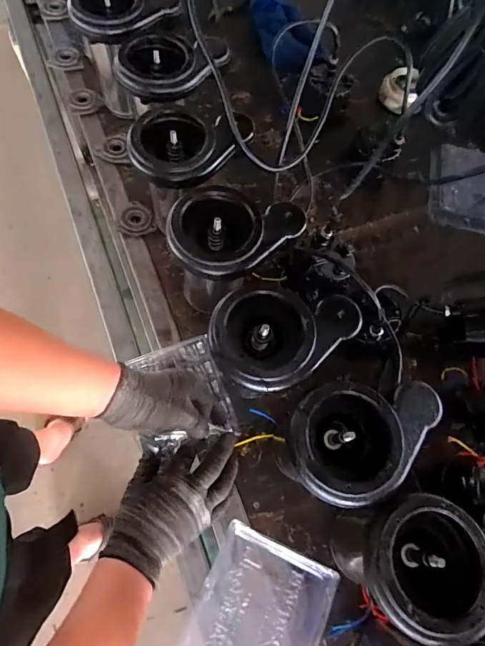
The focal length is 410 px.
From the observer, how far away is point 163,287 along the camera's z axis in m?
0.66

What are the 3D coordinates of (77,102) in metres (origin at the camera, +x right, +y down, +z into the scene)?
(-0.316, -0.421, 0.775)

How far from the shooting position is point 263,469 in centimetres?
57.9

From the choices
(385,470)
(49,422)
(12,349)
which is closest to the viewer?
(12,349)

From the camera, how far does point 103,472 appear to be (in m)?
1.28

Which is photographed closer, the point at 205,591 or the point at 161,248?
the point at 205,591

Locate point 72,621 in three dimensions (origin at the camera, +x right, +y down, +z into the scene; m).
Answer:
(-0.155, 0.272, 0.376)

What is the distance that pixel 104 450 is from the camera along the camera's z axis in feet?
4.28

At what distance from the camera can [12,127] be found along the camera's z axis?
191.2 cm

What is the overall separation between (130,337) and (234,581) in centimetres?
35.5

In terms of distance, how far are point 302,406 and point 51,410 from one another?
0.25 metres

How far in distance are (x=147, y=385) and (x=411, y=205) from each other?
1.998ft

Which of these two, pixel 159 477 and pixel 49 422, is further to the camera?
pixel 49 422

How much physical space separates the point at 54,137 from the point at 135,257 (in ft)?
0.92

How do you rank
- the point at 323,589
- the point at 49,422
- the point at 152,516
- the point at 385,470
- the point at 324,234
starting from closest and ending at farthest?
the point at 385,470, the point at 152,516, the point at 323,589, the point at 324,234, the point at 49,422

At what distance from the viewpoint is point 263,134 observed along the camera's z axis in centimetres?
80.6

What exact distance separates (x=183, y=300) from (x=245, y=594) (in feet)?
1.34

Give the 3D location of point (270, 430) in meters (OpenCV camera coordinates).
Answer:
(0.039, 0.153, 0.584)

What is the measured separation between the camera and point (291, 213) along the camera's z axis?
0.51 m

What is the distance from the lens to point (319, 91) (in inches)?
31.47

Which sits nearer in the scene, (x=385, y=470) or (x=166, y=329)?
(x=385, y=470)

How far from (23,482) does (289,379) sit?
0.88m

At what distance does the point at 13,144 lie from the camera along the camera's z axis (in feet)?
6.42
